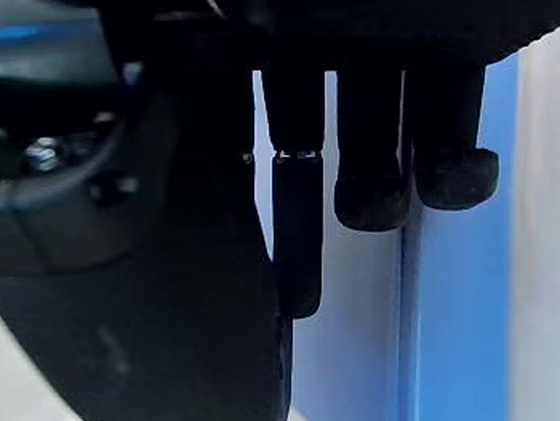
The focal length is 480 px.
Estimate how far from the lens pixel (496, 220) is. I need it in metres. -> Estimated at 0.129 m.
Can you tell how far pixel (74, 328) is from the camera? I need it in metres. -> 0.059 m from the camera.
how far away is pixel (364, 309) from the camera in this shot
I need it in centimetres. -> I'd say 14.9 cm.
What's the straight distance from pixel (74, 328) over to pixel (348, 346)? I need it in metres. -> 0.114 m or so.
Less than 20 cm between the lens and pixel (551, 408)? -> yep
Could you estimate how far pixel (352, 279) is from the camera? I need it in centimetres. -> About 15.8 cm from the camera.
